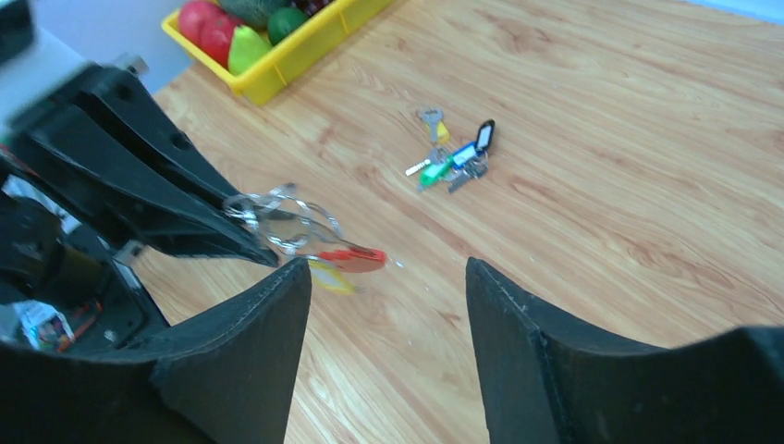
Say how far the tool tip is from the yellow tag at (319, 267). 6 cm
